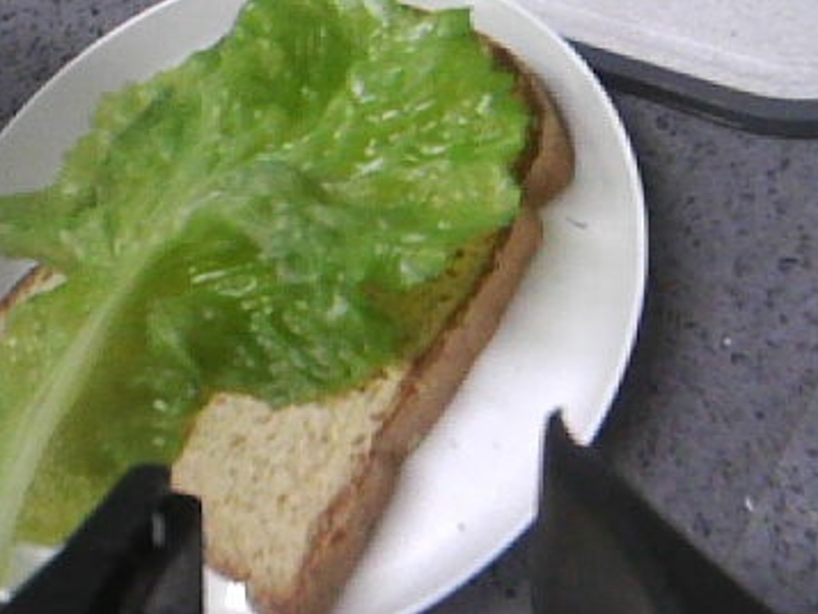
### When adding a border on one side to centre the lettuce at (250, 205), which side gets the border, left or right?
left

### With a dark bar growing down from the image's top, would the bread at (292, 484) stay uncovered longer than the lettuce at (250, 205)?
yes

